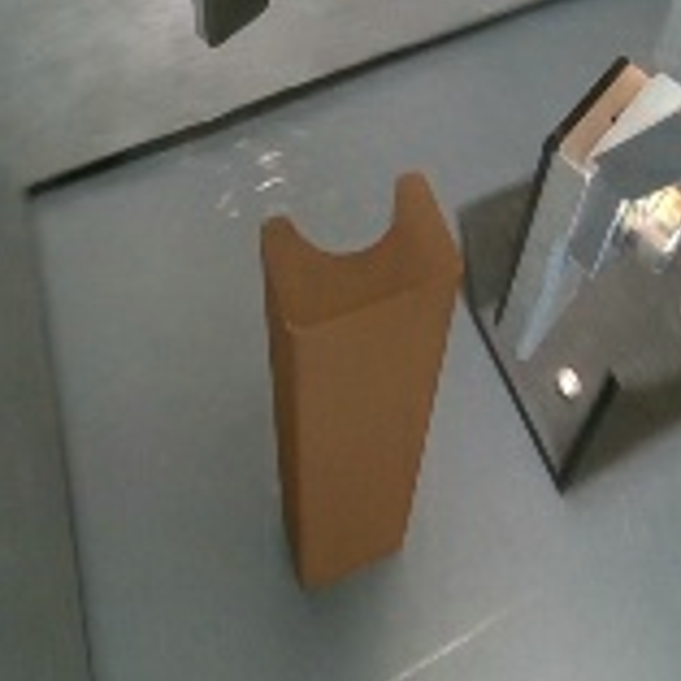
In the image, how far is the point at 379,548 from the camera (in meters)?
0.291

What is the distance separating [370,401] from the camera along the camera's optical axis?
0.203 metres

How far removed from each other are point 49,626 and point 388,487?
0.137 metres

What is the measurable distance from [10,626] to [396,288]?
18.1cm

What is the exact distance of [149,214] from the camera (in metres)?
0.374

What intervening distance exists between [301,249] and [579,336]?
209mm

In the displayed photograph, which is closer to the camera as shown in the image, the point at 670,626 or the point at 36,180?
the point at 670,626

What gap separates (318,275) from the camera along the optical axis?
0.174 m

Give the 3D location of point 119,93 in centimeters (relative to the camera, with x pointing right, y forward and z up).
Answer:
(-12.5, 37.4, 10.5)

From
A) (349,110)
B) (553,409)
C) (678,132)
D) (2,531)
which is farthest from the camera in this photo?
(349,110)

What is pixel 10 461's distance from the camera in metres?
0.283

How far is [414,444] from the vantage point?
0.770 ft

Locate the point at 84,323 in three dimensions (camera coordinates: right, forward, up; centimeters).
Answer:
(-13.1, 34.4, 0.7)

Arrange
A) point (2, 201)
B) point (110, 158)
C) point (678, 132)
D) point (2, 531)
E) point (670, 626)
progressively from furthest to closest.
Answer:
point (110, 158) → point (2, 201) → point (670, 626) → point (2, 531) → point (678, 132)

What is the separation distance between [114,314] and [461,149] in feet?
0.689

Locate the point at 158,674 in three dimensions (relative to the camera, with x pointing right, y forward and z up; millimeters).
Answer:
(-74, 278, -101)

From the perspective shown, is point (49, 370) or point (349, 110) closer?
point (49, 370)

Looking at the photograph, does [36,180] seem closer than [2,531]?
No

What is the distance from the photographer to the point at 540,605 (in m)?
0.295

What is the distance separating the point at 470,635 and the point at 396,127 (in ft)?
0.729

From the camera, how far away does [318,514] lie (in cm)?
24.4

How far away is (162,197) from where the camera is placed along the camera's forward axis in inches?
14.94

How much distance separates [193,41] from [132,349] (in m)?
0.141
